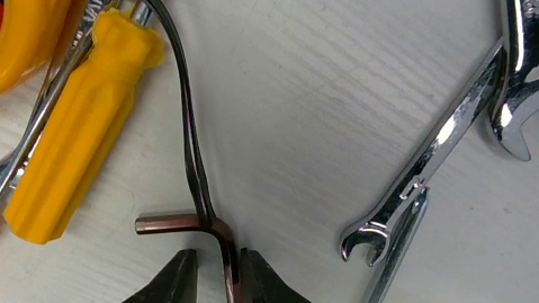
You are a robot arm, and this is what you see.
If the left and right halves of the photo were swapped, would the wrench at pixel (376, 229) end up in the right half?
no
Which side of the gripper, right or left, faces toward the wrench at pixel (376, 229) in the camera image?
right
